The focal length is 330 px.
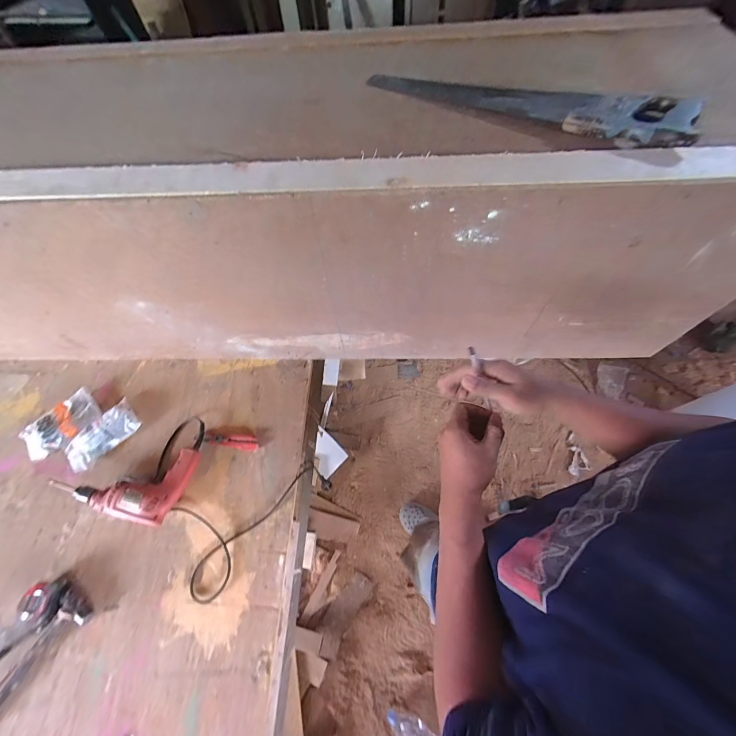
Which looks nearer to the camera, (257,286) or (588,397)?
(588,397)

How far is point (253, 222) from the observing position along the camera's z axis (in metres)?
0.51

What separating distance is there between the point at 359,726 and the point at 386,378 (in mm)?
1353

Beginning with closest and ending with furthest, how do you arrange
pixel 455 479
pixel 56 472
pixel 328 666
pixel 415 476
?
pixel 455 479, pixel 56 472, pixel 328 666, pixel 415 476

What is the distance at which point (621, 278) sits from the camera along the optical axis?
602mm

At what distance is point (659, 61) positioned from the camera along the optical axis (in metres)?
0.70

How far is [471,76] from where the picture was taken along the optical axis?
783 millimetres

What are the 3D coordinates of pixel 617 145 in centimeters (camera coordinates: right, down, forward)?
(36.7, -32.7, 47.9)

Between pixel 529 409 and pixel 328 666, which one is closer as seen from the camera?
pixel 529 409

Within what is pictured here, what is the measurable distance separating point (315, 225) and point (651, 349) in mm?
860

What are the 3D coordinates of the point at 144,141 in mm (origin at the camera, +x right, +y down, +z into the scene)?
(-395, -401, 575)

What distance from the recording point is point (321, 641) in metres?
1.21

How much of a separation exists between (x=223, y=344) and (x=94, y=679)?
2.272ft

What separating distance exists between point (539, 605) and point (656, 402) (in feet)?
6.20

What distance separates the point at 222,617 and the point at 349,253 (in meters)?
0.73

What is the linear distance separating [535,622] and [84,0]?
3.07 metres

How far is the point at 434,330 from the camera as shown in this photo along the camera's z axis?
0.76 meters

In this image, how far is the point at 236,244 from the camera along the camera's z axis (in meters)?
0.55

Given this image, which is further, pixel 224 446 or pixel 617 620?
pixel 224 446

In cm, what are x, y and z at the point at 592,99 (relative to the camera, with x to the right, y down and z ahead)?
(35.5, -42.5, 51.4)

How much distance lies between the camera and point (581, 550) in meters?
0.26

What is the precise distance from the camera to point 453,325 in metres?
0.74

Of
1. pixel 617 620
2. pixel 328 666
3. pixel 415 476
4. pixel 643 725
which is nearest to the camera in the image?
pixel 643 725
